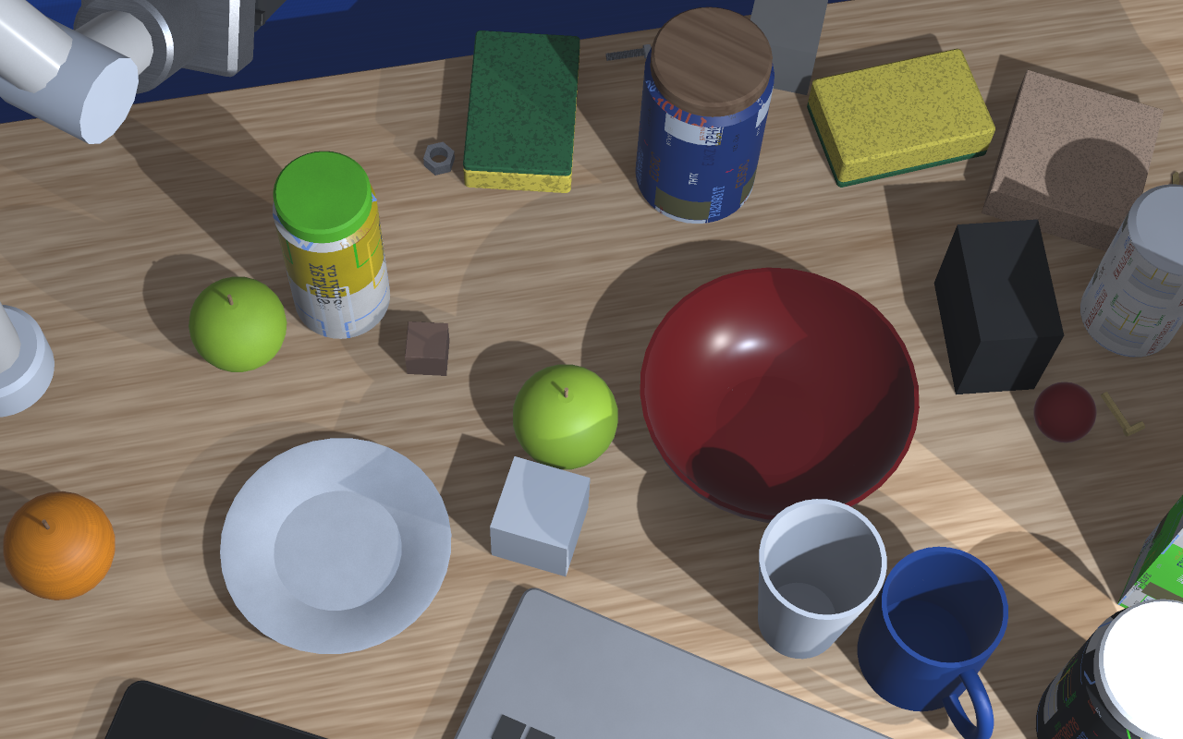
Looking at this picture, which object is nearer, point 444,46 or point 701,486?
point 701,486

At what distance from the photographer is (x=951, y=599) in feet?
3.807

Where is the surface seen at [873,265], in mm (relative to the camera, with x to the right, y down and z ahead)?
(195, -72, 1291)

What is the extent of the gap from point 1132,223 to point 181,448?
62.3 centimetres

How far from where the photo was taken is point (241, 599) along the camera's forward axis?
3.796ft

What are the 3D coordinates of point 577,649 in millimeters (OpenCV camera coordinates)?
(-9, 173, 1153)

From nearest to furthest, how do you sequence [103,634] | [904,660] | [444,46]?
[904,660], [103,634], [444,46]

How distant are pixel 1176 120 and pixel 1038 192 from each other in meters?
0.147

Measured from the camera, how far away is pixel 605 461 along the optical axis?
48.08 inches

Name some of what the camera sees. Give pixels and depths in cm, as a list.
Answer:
- cube (791, 39): 131.1 cm

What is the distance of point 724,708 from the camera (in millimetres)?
1139

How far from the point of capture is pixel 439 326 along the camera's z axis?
1.232m

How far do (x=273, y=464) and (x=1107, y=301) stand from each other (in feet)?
1.811

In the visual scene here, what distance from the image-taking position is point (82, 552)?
1.128 meters

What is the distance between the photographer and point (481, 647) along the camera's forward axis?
1164mm

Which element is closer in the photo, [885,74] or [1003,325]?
[1003,325]

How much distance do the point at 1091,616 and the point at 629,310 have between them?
1.183 ft

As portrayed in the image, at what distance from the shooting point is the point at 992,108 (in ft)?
4.432
